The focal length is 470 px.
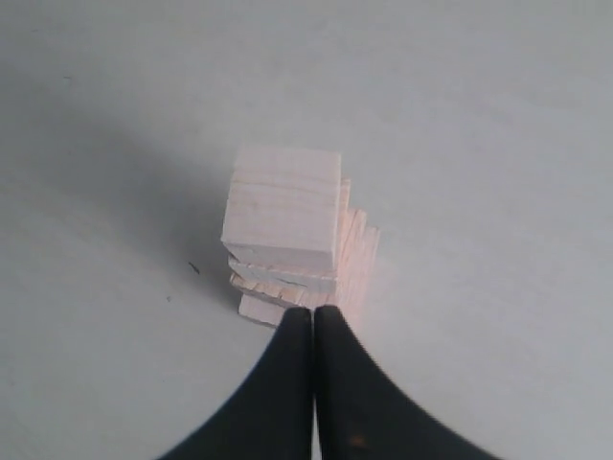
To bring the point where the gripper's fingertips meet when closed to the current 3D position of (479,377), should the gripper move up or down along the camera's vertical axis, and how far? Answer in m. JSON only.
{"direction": "down", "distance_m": 0.092}

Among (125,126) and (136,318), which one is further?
(125,126)

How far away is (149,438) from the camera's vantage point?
1.195 ft

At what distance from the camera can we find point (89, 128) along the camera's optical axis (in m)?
0.45

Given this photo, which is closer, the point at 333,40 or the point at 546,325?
the point at 546,325

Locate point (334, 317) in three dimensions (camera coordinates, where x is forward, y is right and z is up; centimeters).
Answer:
(10.9, 0.7, -2.5)

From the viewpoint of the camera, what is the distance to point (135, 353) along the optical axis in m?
0.39

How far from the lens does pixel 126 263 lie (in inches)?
16.08

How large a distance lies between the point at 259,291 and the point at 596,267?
28.5cm

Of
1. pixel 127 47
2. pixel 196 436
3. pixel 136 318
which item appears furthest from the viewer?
pixel 127 47

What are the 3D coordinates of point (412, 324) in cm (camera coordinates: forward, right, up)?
(37.5, 8.5, -9.0)

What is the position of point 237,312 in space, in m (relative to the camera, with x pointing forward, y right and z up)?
(0.388, -0.056, -0.084)

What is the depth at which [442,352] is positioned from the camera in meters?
0.37

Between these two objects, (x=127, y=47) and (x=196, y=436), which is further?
(x=127, y=47)

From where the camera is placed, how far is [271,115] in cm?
44.2

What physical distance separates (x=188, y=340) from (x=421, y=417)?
0.34m

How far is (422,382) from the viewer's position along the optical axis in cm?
36.1

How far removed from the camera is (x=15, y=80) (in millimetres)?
475

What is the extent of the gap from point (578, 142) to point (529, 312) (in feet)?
0.52

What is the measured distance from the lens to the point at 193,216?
1.368ft

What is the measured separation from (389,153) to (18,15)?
16.33 inches

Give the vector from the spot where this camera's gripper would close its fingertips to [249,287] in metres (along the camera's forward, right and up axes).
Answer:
(0.132, -0.031, -0.007)

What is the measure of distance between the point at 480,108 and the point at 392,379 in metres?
0.25

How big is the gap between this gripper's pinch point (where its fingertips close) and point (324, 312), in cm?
1.4

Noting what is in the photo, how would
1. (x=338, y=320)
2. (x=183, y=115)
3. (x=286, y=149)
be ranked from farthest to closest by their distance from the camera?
(x=183, y=115)
(x=286, y=149)
(x=338, y=320)

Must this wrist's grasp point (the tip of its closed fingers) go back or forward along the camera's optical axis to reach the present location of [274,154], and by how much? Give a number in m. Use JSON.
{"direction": "forward", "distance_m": 0.056}
